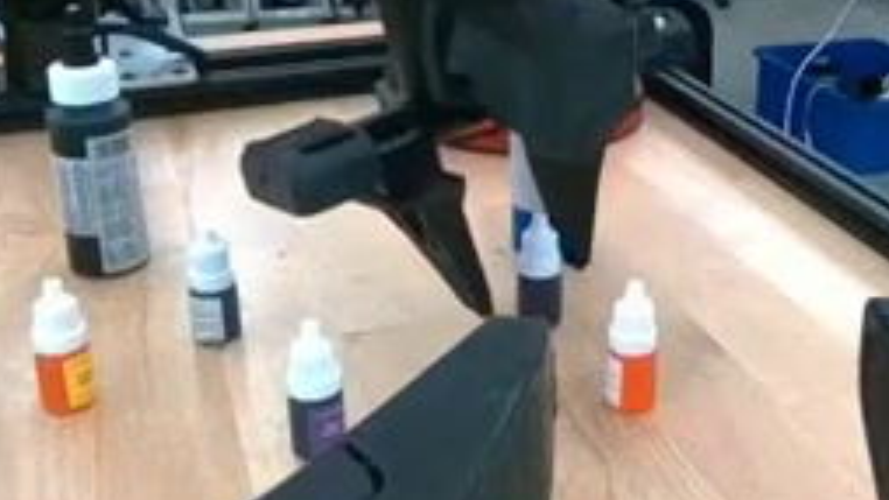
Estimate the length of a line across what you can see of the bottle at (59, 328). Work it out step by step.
Real size: about 5.0 cm
Endpoints: (53, 277), (70, 412)
Apparent size = sqrt((70 - 53)^2 + (412 - 277)^2) = 136 px
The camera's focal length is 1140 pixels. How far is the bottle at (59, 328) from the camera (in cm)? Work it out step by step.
Depth = focal length * real size / apparent size = 1140 * 5.0 / 136 = 41.9 cm
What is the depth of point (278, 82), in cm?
73.6
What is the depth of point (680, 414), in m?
0.41
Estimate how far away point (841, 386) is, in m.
0.43
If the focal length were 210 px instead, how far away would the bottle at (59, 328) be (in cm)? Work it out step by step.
Depth = focal length * real size / apparent size = 210 * 5.0 / 136 = 7.7 cm
